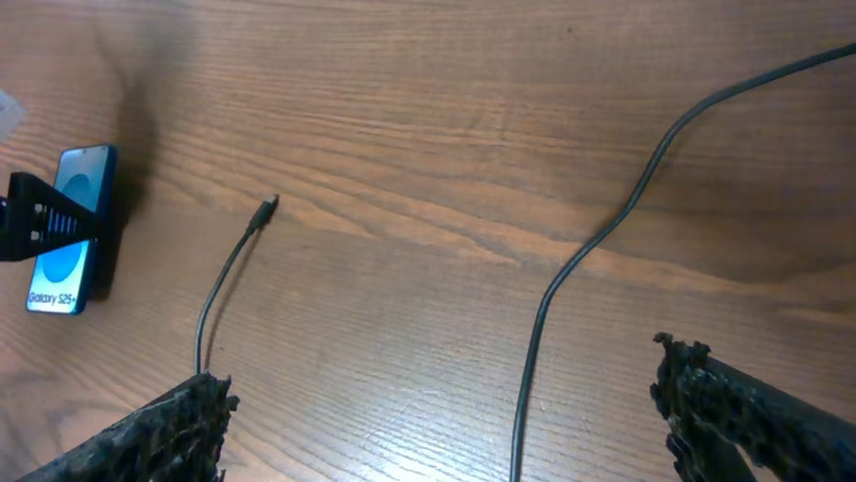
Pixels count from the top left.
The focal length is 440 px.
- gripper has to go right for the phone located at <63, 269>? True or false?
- false
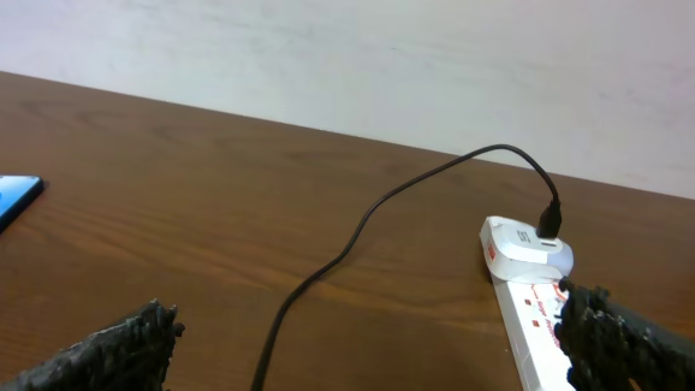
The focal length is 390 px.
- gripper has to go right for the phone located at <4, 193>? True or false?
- false
